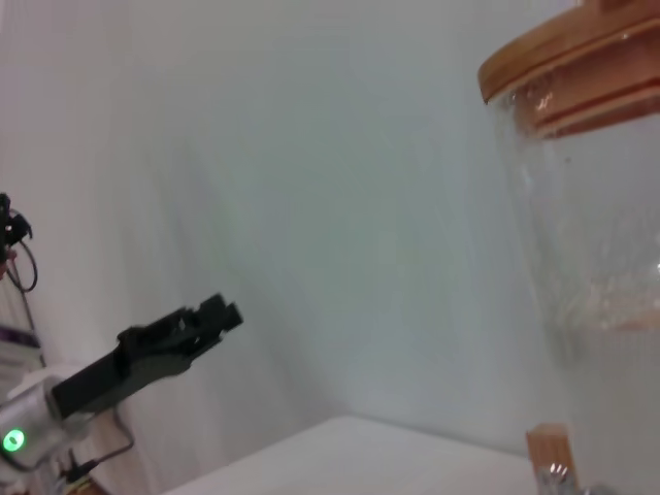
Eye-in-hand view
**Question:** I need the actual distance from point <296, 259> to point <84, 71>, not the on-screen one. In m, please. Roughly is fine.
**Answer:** 0.71 metres

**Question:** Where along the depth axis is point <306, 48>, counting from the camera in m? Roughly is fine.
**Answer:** 0.74 metres

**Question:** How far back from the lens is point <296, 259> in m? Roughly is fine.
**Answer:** 0.86 metres

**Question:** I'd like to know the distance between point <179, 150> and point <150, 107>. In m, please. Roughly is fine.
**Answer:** 0.11 metres

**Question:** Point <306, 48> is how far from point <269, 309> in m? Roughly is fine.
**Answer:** 0.39 metres

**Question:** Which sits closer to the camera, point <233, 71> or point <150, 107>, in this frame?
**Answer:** Point <233, 71>

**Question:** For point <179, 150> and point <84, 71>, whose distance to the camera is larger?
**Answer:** Point <84, 71>

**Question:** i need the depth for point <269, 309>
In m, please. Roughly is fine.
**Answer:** 0.94 metres

